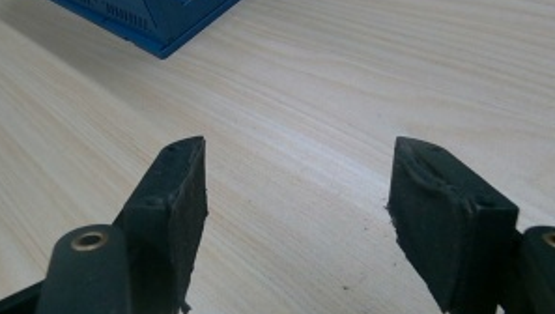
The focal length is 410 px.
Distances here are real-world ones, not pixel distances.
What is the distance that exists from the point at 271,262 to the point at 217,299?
0.027 m

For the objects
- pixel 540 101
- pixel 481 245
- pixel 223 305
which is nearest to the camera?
pixel 481 245

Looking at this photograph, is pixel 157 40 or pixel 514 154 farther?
pixel 157 40

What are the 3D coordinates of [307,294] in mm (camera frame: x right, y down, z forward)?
(12, 55, 167)

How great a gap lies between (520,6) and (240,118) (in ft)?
0.605

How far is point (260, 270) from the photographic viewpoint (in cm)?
17.6

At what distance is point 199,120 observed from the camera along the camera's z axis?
9.40 inches

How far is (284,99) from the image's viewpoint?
0.236m

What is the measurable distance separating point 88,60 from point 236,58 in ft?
0.393

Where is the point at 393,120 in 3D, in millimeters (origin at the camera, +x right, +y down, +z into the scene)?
(60, -19, 213)

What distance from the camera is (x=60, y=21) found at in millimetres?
345

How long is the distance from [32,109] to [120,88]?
0.215 ft

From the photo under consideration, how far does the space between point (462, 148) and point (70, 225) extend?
200 millimetres

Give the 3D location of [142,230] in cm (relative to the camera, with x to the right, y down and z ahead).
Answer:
(-2.4, 1.3, 7.1)

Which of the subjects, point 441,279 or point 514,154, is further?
point 514,154

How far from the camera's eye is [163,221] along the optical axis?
0.230 ft

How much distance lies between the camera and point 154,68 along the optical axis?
10.96 inches

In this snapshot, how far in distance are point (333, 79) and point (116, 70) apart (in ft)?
0.513

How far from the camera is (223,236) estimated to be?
0.190 m

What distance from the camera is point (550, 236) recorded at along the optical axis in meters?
0.070

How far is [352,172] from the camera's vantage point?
7.79 inches

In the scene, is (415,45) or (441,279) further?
(415,45)

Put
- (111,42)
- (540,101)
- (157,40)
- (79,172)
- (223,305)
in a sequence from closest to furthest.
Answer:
(223,305) < (540,101) < (79,172) < (157,40) < (111,42)
